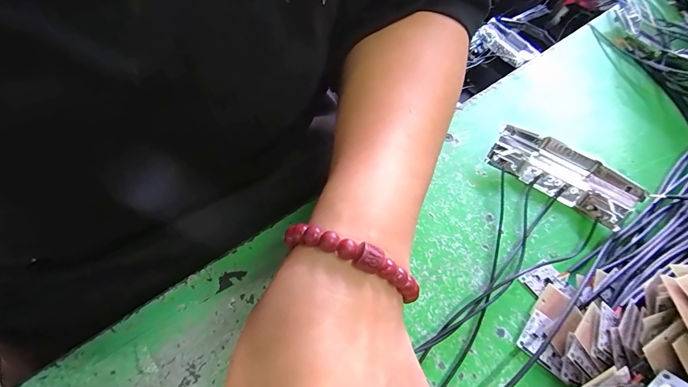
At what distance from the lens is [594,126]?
31.0cm

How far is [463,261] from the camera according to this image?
0.223 meters

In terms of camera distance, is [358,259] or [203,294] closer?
[358,259]

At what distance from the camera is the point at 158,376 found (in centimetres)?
18.2

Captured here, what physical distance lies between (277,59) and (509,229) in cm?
18.5

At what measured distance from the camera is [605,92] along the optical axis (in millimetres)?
330

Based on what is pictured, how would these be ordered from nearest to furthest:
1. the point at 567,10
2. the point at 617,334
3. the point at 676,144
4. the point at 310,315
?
the point at 310,315
the point at 617,334
the point at 676,144
the point at 567,10

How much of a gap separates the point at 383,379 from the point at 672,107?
0.368 meters

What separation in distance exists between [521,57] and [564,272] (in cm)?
38.7

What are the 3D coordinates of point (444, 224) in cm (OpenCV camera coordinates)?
(7.0, 2.1, 23.9)

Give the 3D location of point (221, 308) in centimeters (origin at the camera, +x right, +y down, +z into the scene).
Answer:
(-7.2, 6.8, 20.3)

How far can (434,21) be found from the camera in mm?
210

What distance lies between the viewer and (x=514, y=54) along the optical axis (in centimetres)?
50.1

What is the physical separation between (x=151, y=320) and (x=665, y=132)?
421 mm

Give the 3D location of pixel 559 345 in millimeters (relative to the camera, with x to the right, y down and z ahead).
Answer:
(118, 83, 190)

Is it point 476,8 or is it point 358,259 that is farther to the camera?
point 476,8

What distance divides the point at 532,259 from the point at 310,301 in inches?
6.56

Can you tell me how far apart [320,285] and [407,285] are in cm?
3.8

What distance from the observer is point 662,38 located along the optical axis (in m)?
0.342

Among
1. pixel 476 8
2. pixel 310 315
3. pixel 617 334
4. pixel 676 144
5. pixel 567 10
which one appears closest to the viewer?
pixel 310 315

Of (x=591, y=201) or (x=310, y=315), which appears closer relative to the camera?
(x=310, y=315)

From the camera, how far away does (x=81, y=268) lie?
216mm

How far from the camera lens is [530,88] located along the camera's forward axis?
324 millimetres
